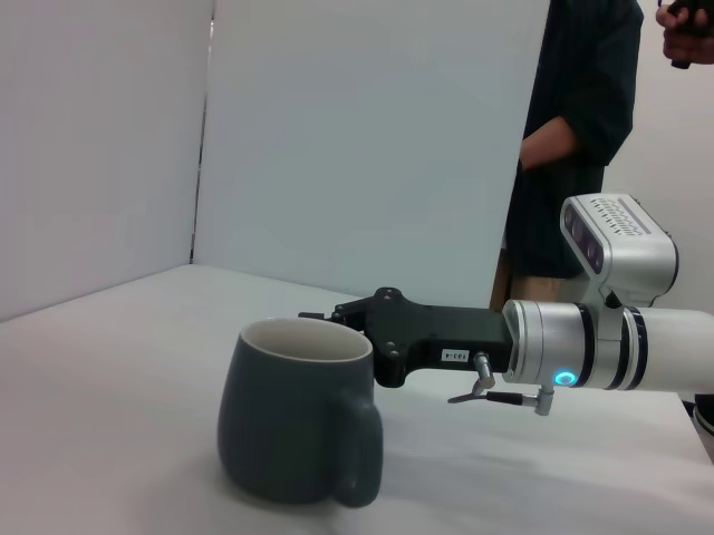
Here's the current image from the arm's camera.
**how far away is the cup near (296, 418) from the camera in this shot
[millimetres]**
372

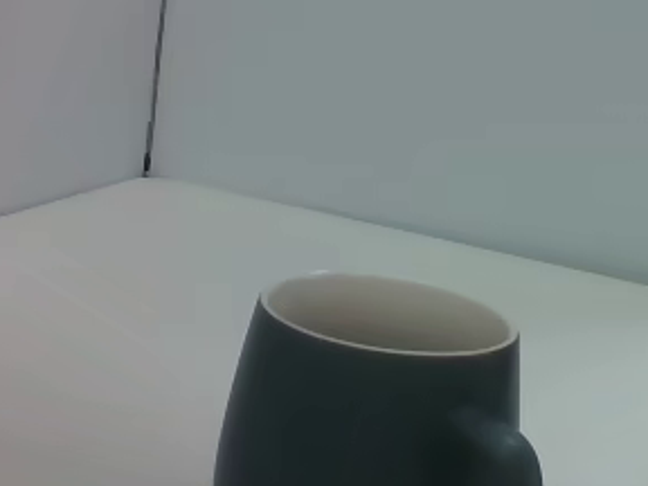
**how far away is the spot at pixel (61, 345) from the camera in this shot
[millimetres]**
604

